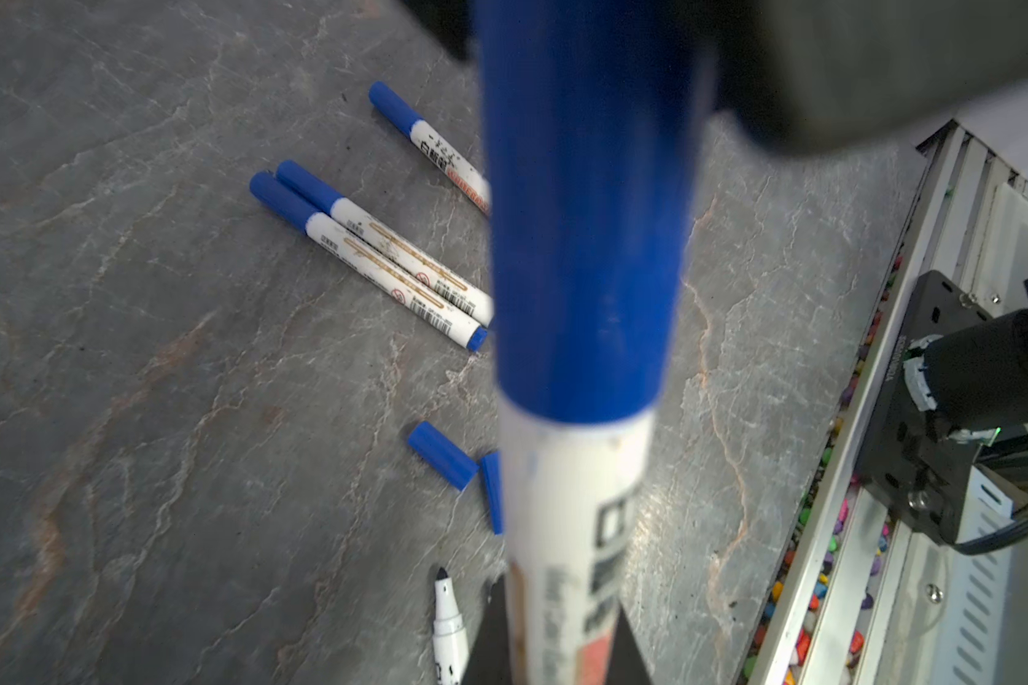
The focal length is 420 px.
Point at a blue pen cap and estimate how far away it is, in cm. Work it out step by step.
Pixel: (432, 445)
Edges: (414, 430), (471, 480)
Apparent size = √((471 − 414)² + (480 − 430)²) = 76 px
Actual size ≈ 3.4 cm
Distance = focal length × actual size ÷ apparent size = 420 × 3.4 ÷ 76 = 18.8 cm
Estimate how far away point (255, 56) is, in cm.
24.3
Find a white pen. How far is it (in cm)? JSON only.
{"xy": [452, 652], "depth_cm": 16.7}
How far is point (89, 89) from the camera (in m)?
0.213
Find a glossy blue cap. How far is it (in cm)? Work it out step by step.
Pixel: (293, 174)
Edges: (278, 165), (334, 204)
Apparent size = √((334 − 278)² + (204 − 165)²) = 68 px
Actual size ≈ 3.4 cm
Distance = focal length × actual size ÷ apparent size = 420 × 3.4 ÷ 68 = 21.0 cm
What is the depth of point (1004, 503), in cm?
28.3
